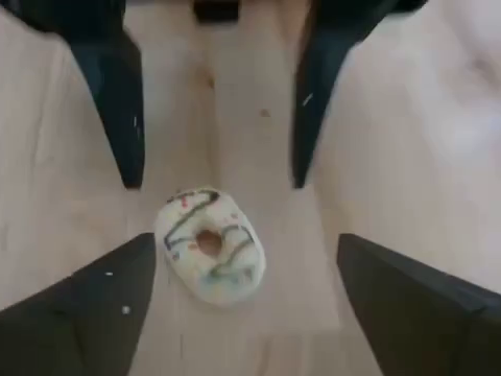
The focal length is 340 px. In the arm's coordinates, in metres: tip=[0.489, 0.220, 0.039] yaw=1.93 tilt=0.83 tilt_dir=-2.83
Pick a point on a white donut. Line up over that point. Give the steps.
White donut: at (222, 276)
Where the gripper would land: (242, 272)
Offset right in the picture ≈ -0.007 m
Offset up in the picture ≈ -0.002 m
Picture right, in the arm's axes = (cos(yaw), sin(yaw)) = (cos(1.93), sin(1.93)) = (-0.352, 0.936)
Picture up, in the arm's axes = (-sin(yaw), cos(yaw)) = (-0.936, -0.352)
Move = offset right × picture right + offset up × picture up = -0.007 × (-0.352, 0.936) + (-0.002) × (-0.936, -0.352) = (0.004, -0.006) m
New position = tip + move = (0.489, 0.220) + (0.004, -0.006) = (0.493, 0.214) m
Distance to move = √(0.004² + (-0.006)²) = 0.007 m
Lined up before moving (within 0.02 m)? 0.007 < 0.02, so yes
